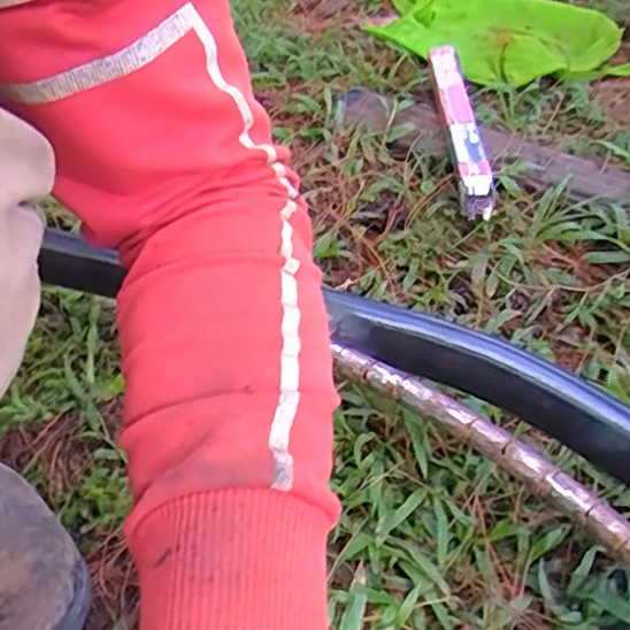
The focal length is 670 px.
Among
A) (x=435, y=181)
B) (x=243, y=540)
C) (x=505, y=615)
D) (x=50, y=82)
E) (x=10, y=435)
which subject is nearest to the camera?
(x=243, y=540)

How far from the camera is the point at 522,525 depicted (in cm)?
47.3

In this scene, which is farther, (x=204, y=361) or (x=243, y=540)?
(x=204, y=361)

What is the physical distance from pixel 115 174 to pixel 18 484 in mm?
303

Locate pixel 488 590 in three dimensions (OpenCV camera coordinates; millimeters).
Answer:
(113, 180, 436)

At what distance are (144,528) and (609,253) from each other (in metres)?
0.578

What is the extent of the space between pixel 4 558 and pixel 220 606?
0.951ft

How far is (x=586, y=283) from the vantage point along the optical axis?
0.649 meters

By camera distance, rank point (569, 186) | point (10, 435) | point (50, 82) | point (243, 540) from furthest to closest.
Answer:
1. point (569, 186)
2. point (10, 435)
3. point (50, 82)
4. point (243, 540)

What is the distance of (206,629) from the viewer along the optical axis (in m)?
0.174

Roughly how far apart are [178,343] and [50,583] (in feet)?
0.836

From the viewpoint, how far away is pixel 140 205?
255 millimetres

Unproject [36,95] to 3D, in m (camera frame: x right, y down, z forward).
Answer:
(-0.091, -0.072, 0.219)

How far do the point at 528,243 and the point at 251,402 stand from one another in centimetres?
52.2

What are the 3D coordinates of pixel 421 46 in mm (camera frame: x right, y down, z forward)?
(141, -357, 889)

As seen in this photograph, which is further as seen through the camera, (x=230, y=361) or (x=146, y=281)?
(x=146, y=281)

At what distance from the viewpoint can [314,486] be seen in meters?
0.215

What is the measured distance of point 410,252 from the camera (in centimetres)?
67.1

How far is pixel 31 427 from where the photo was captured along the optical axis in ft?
1.754

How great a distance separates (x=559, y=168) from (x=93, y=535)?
57.3cm

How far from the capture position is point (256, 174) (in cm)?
26.8

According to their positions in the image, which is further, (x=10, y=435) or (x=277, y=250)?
(x=10, y=435)

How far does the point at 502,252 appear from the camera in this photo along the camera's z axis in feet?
2.177
